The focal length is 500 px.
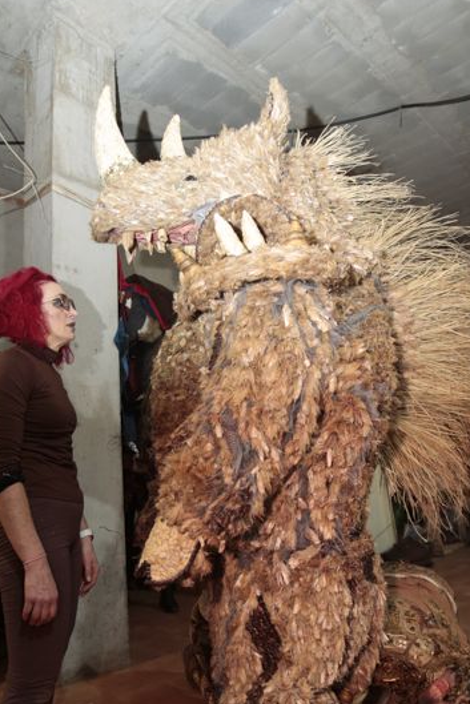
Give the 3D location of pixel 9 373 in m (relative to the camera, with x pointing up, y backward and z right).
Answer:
(-0.07, -1.57, -0.70)

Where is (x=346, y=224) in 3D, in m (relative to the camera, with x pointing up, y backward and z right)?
(0.47, -1.94, 0.42)

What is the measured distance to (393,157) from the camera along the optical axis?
247 inches

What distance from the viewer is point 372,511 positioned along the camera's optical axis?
4.88 metres

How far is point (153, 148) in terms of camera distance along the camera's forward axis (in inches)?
228

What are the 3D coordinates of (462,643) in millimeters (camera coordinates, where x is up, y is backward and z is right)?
(-1048, -1680, 816)

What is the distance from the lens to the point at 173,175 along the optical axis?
1.85m

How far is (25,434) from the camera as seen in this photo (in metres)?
1.64

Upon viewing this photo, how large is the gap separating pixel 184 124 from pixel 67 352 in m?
4.14

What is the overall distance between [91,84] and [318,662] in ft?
13.7

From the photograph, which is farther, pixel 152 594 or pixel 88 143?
pixel 152 594

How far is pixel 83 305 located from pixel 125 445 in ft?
4.75

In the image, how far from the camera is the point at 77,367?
10.6 feet

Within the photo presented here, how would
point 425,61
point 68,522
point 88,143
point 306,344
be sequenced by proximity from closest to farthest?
1. point 306,344
2. point 68,522
3. point 88,143
4. point 425,61

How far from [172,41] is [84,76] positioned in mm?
903

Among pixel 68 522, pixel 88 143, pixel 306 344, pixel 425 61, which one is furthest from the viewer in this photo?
pixel 425 61

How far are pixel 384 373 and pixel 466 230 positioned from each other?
129 centimetres

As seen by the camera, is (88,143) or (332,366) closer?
(332,366)

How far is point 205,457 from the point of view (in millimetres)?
1330

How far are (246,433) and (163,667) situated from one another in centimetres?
260

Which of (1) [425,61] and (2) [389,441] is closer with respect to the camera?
(2) [389,441]

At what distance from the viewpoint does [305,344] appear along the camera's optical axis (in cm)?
135

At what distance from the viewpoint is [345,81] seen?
16.6ft
